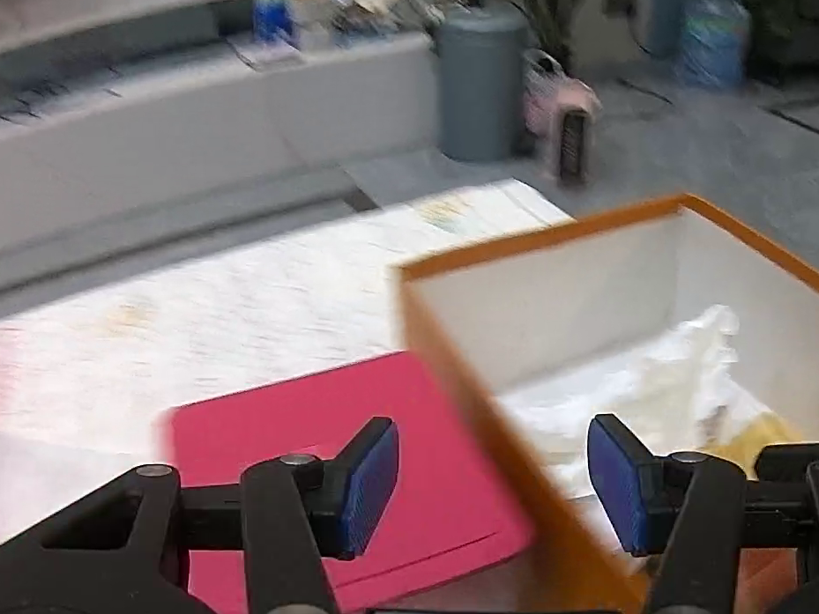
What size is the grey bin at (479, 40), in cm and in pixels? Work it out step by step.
Actual size ≈ 40.7 cm
Opposite edges: (482, 9), (482, 161)
Size in the image = 161 − 9 = 152 px
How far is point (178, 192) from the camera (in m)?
1.542
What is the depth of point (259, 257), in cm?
55.5
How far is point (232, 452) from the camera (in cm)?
22.1
